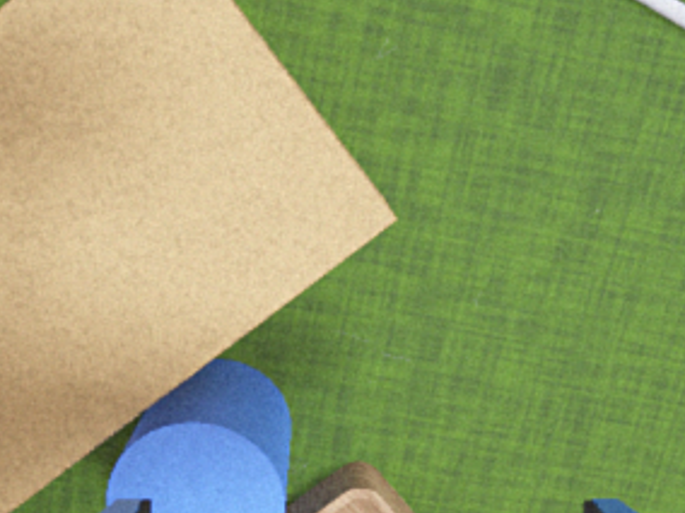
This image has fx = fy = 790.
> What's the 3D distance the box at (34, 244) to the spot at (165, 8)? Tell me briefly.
The real-world distance between the box at (34, 244) and the spot at (165, 8) is approximately 7.9 cm.
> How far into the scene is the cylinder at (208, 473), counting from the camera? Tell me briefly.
Looking through the camera, the cylinder at (208, 473) is about 24.1 cm away.
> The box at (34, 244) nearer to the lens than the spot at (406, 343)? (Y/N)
Y
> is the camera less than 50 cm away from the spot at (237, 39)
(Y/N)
Y
